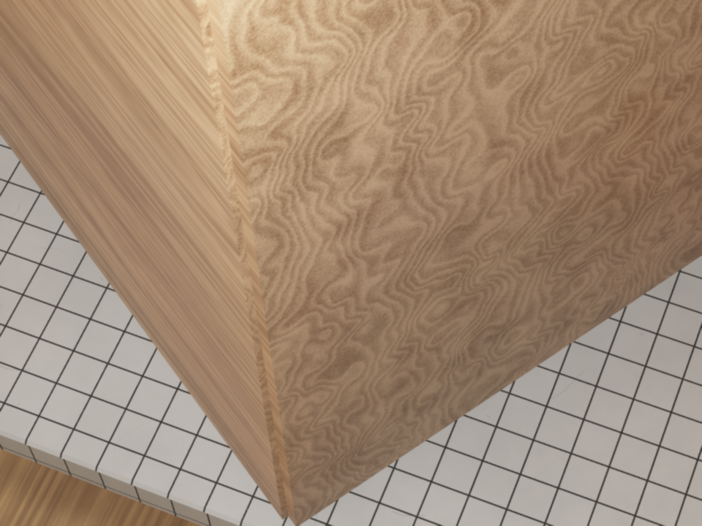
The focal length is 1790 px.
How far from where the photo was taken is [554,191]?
0.79 metres

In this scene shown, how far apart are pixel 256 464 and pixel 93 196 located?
15.6cm

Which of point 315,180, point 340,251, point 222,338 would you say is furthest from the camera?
point 222,338

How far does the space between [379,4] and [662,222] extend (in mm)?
359

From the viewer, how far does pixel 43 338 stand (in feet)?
3.18

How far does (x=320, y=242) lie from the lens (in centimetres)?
68.9

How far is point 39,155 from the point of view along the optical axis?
0.95 m

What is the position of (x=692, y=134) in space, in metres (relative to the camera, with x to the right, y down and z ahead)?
(0.160, -0.060, 0.841)

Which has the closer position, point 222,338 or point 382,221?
point 382,221

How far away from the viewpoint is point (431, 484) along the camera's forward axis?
0.92 m

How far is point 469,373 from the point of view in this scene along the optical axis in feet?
2.95

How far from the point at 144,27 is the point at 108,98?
0.388ft

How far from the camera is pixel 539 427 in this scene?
93.8 cm

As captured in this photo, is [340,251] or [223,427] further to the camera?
[223,427]

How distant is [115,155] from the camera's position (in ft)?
2.54

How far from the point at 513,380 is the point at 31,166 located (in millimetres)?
292

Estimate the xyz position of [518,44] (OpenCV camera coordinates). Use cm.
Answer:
(6.2, -8.1, 66.6)

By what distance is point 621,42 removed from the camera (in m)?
0.72

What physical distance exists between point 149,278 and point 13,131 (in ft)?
0.55

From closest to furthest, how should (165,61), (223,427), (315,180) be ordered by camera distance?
(165,61)
(315,180)
(223,427)

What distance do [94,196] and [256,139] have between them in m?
0.29

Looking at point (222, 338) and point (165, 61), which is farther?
point (222, 338)

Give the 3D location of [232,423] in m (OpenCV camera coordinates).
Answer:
(-0.058, 0.079, 0.887)
